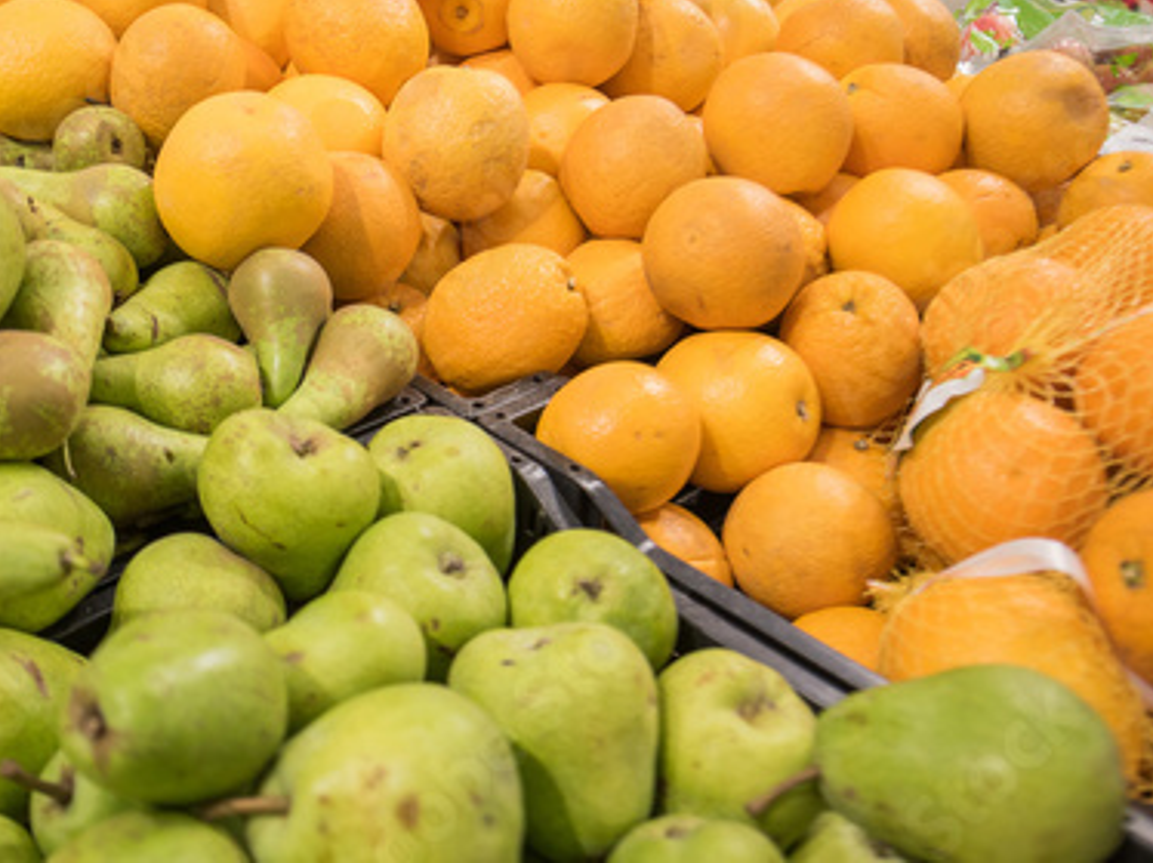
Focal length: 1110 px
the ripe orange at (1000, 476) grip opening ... 3 inches
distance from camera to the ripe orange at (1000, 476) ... 18 inches
